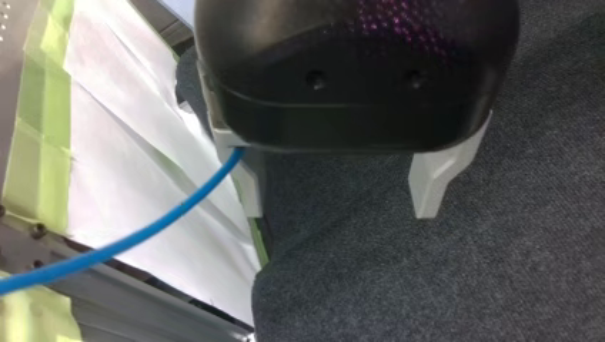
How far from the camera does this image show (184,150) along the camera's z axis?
2.197 ft

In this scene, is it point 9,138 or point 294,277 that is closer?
point 9,138

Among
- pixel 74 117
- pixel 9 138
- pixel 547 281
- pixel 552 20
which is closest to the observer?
pixel 9 138

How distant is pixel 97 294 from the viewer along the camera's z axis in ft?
1.030

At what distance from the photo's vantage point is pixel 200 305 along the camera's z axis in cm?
44.7

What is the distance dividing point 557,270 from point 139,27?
750 mm

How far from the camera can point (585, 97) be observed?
0.519m

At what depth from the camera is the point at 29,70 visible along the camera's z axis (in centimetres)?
38.0

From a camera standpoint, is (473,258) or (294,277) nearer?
(473,258)

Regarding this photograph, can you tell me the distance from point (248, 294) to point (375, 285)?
0.571 feet

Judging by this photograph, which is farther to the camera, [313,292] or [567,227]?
[313,292]

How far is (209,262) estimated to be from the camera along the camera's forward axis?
1.691ft

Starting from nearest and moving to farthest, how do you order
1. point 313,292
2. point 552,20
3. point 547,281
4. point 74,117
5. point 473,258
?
point 74,117, point 547,281, point 473,258, point 313,292, point 552,20

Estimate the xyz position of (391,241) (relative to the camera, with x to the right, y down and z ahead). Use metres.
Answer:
(0.105, 0.071, 0.541)

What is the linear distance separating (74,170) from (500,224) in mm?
436

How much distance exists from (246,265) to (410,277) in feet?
0.817

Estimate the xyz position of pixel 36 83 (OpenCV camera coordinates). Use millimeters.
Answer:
(-236, -88, 378)

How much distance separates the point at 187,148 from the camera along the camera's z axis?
2.251ft

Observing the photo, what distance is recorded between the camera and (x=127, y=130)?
1.650 ft

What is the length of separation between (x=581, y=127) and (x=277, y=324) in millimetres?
430

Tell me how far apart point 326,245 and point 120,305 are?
31.2 centimetres

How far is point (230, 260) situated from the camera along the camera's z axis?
59.2 cm

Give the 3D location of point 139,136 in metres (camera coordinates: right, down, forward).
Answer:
(-0.203, -0.058, 0.523)
